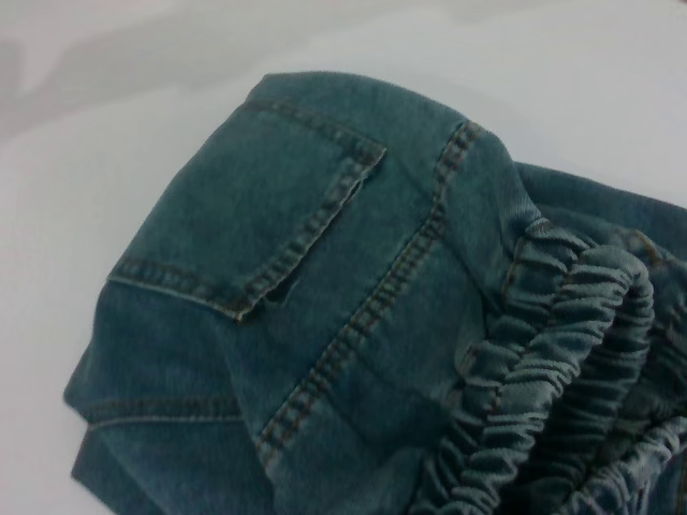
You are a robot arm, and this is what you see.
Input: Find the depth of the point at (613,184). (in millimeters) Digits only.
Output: 303
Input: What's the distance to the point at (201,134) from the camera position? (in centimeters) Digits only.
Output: 36.1
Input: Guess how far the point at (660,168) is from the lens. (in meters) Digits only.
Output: 0.302
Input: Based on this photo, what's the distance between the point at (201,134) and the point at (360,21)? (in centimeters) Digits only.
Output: 11.4
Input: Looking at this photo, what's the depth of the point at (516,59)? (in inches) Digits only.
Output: 13.7
